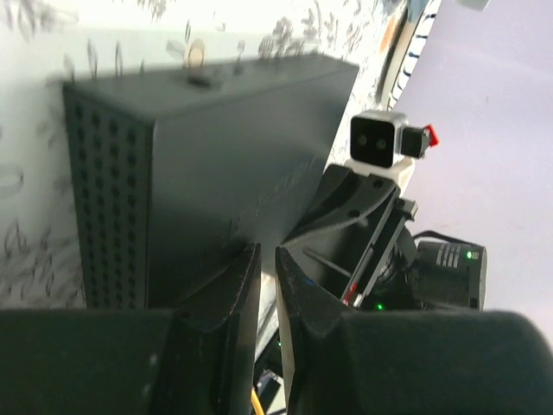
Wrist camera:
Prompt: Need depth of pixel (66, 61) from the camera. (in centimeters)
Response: 6.8

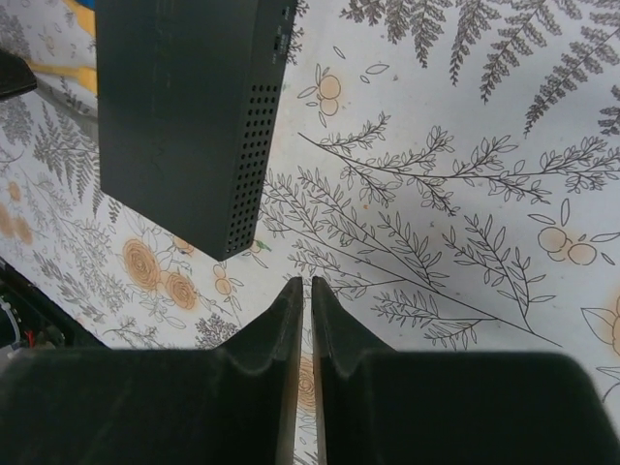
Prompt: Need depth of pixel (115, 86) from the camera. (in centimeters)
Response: 19.3

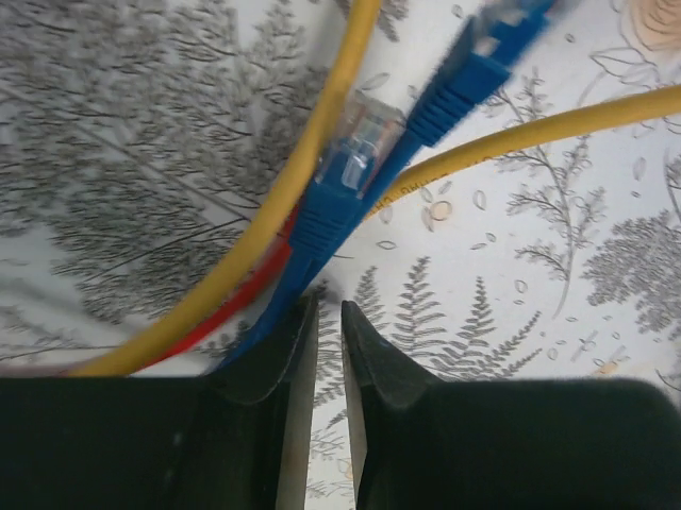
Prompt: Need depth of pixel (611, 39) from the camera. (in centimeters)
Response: 11.9

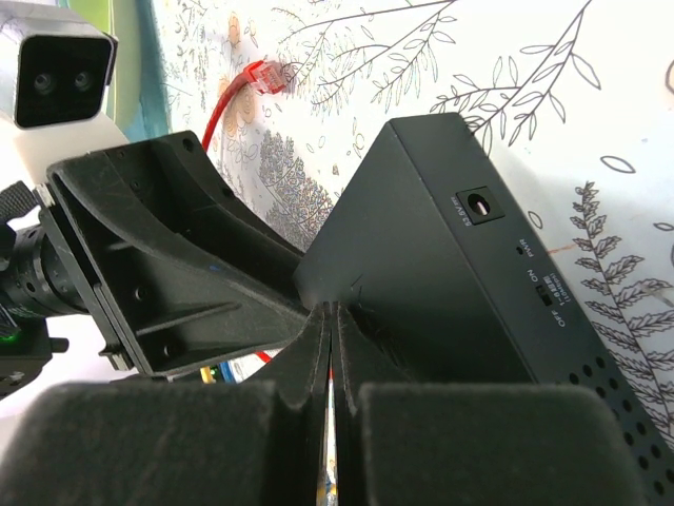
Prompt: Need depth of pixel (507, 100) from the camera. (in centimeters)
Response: 10.2

